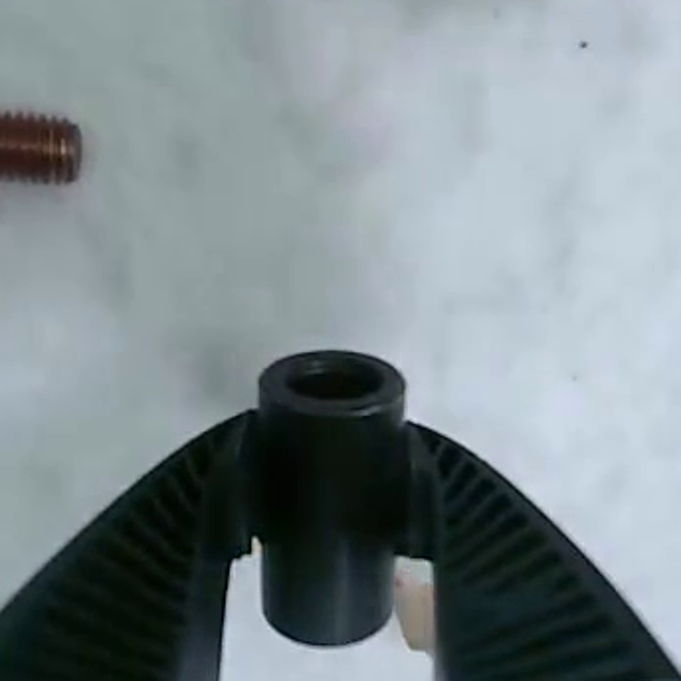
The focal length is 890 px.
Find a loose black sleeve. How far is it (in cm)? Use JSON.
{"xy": [329, 523], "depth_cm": 12.2}
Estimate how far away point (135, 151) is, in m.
0.141
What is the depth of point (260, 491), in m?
0.126
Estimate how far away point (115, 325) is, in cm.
14.8
